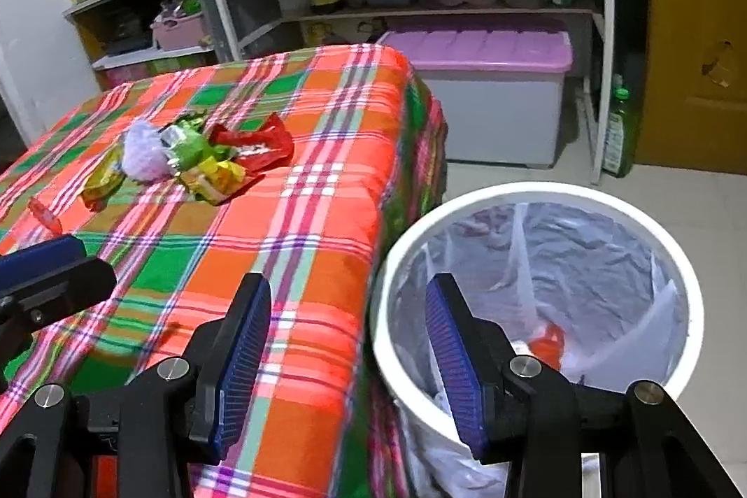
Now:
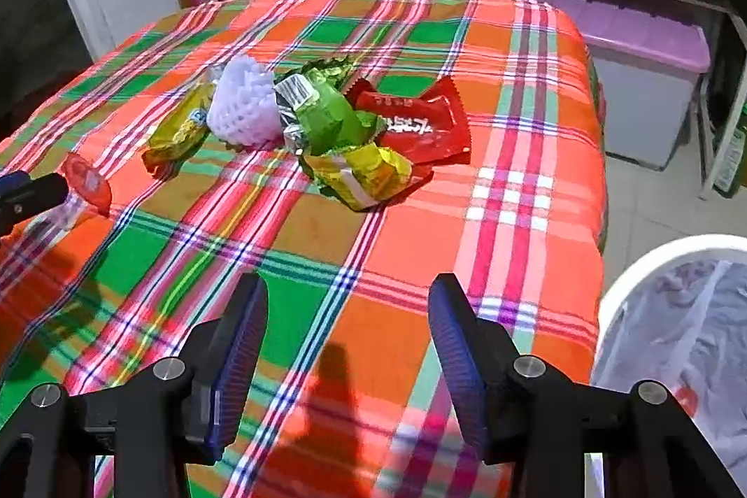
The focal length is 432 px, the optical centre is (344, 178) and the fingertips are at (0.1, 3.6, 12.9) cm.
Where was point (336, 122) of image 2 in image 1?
[197, 152]
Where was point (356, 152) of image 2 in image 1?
[203, 164]
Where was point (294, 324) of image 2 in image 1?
[174, 270]
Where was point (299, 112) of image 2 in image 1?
[175, 149]
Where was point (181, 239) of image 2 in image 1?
[110, 241]
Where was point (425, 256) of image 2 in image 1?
[252, 221]
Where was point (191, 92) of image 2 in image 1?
[111, 151]
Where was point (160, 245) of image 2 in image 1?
[97, 247]
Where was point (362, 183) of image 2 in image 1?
[212, 184]
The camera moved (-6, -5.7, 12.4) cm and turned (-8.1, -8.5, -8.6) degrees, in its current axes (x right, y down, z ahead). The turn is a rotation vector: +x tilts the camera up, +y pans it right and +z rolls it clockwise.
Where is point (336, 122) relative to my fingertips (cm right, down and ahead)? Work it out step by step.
Same point in image 1: (197, 152)
Lens distortion: too large to triangulate
Estimated depth: about 23.9 cm
Right of the camera = (x - centre x) * depth / focal length = (336 - 344) * 23.9 / 432 = -0.4 cm
Down from the camera = (y - centre y) * depth / focal length = (122 - 178) * 23.9 / 432 = -3.1 cm
From the fingertips = (right, down, depth) - fingertips = (-0.4, -3.1, 23.9) - (0.1, 3.6, 12.9) = (-0.5, -6.7, 11.0) cm
If I closed now, would that point be between the fingertips? no
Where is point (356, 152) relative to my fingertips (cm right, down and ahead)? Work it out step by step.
Same point in image 1: (203, 164)
Lens distortion: too large to triangulate
Estimated depth: about 20.2 cm
Right of the camera = (x - centre x) * depth / focal length = (356 - 344) * 20.2 / 432 = 0.6 cm
Down from the camera = (y - centre y) * depth / focal length = (152 - 178) * 20.2 / 432 = -1.2 cm
From the fingertips = (right, down, depth) - fingertips = (0.6, -1.2, 20.2) - (0.1, 3.6, 12.9) = (0.5, -4.8, 7.3) cm
If I closed now, would that point be between the fingertips? no
